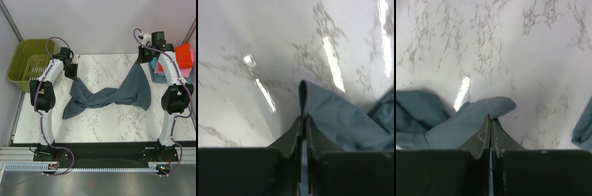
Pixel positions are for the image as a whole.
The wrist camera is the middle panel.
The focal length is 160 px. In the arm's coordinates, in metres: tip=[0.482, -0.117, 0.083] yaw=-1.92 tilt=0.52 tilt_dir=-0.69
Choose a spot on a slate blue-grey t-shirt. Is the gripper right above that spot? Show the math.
Slate blue-grey t-shirt: at (336, 118)
Going straight down, the gripper lands at: (295, 93)
Gap right in the image ~ 0.054 m
Gap up in the image ~ -0.035 m
Image right, in the arm's axes = (cos(yaw), sin(yaw)) = (cos(-1.92), sin(-1.92)) = (-0.342, -0.940)
Image up, in the arm's axes = (-sin(yaw), cos(yaw)) = (0.940, -0.342)
Move = gap right * image right + gap up * image up = 0.054 * (-0.342, -0.940) + (-0.035) * (0.940, -0.342) = (-0.051, -0.039) m
Goal = tip + move = (0.482, -0.117) + (-0.051, -0.039) = (0.431, -0.156) m
Distance to move = sqrt((-0.051)**2 + (-0.039)**2) = 0.064 m
Lined up (within 0.02 m)? 0.064 >= 0.02, so no
